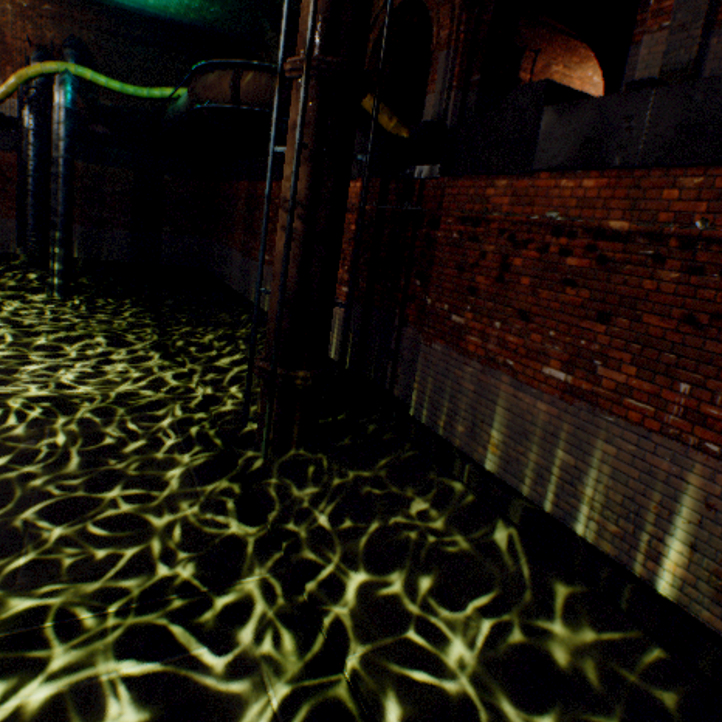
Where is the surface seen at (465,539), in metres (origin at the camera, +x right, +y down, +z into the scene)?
(1.12, 1.89, 5.62)

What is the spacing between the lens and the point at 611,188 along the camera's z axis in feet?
15.3

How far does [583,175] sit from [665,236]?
1.10 meters

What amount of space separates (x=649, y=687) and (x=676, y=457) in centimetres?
172

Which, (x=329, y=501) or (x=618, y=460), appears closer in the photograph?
(x=618, y=460)

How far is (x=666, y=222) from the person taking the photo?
424cm

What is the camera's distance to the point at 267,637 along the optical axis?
184 inches

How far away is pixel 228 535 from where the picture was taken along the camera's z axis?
5.91 m

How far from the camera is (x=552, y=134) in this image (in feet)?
16.8

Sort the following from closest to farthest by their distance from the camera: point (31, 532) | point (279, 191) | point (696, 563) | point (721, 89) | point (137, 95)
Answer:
point (721, 89) < point (696, 563) < point (31, 532) < point (279, 191) < point (137, 95)

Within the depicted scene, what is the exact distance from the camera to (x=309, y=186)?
6.60m

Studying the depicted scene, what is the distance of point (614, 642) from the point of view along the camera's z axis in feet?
14.4

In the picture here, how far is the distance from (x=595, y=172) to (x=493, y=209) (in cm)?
140

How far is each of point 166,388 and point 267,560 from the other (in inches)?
214

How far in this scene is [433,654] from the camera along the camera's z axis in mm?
4536

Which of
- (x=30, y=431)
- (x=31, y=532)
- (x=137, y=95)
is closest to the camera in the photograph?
(x=31, y=532)

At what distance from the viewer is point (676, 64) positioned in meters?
5.98

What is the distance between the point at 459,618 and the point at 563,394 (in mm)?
2377

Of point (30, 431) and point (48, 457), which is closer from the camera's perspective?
point (48, 457)

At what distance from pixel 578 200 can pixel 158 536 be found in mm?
5917

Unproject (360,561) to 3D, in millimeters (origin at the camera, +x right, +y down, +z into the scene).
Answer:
(-16, 2088, 5534)

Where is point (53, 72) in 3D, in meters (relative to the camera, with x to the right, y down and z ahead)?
(-10.29, -9.70, 15.39)

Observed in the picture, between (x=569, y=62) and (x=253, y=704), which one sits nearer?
(x=253, y=704)
